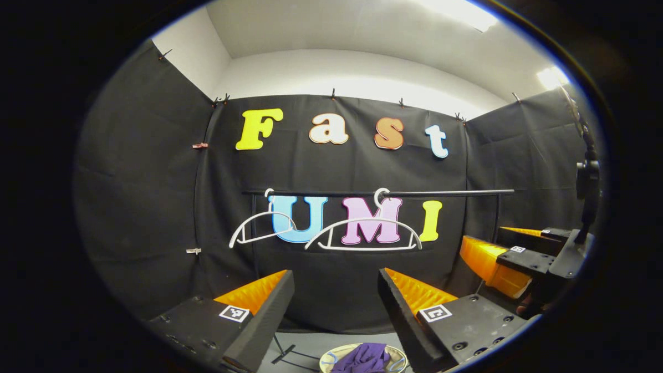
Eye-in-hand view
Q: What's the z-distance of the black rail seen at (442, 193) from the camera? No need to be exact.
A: 41 cm
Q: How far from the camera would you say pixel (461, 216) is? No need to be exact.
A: 104 cm
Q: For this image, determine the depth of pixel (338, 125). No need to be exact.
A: 109 cm
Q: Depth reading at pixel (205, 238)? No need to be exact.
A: 87 cm
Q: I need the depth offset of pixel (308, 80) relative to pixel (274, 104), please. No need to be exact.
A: 22 cm
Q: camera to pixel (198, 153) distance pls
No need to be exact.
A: 91 cm
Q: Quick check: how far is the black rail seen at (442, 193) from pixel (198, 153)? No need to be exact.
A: 130 cm
